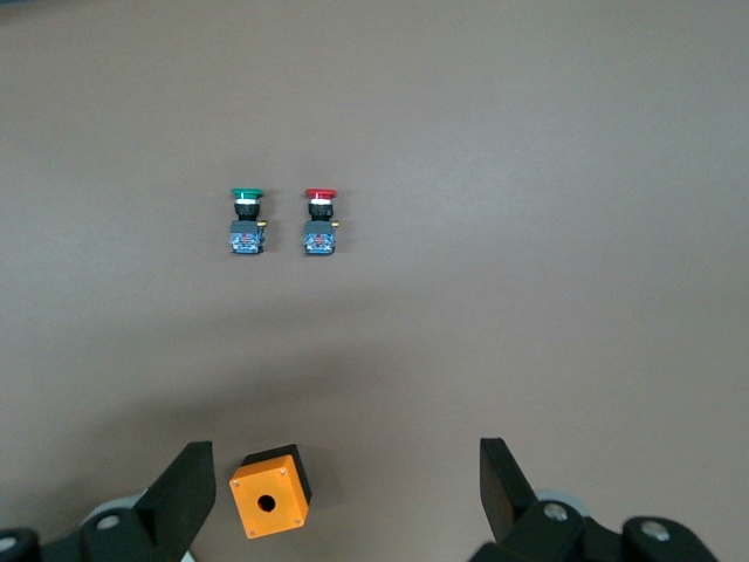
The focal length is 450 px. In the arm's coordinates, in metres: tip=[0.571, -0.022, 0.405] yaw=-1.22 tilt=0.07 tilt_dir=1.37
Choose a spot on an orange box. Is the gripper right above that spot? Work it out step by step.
Orange box: at (270, 492)
Where the gripper would land: (384, 303)
Offset right in the image ≈ -0.136 m
Offset up in the image ≈ -0.220 m
Image right, in the arm's axes = (cos(yaw), sin(yaw)) = (cos(-1.22), sin(-1.22)) = (0.344, -0.939)
Image up, in the arm's axes = (-sin(yaw), cos(yaw)) = (0.939, 0.344)
Move = offset right * image right + offset up * image up = -0.136 * (0.344, -0.939) + (-0.220) * (0.939, 0.344) = (-0.253, 0.052) m
Target = tip + move = (0.571, -0.022) + (-0.253, 0.052) = (0.318, 0.030) m
Length of the move = sqrt((-0.253)^2 + 0.052^2) = 0.258 m
Lined up (within 0.02 m)? 0.258 >= 0.02, so no
